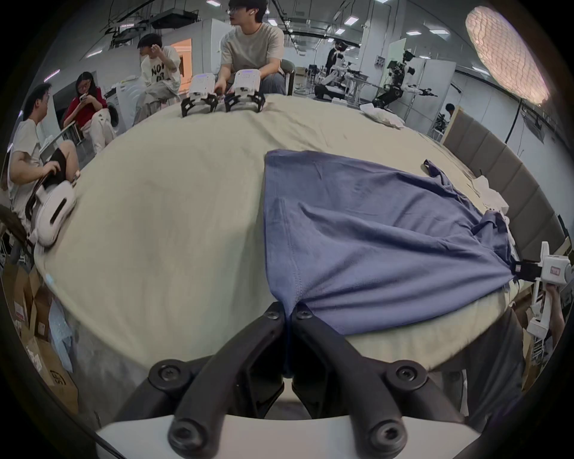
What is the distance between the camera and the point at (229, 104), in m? 0.523 metres
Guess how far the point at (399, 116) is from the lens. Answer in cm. 259.8 centimetres
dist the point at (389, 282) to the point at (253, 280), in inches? 5.9 inches
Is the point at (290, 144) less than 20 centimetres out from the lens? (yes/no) no
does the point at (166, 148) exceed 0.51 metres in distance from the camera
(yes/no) no
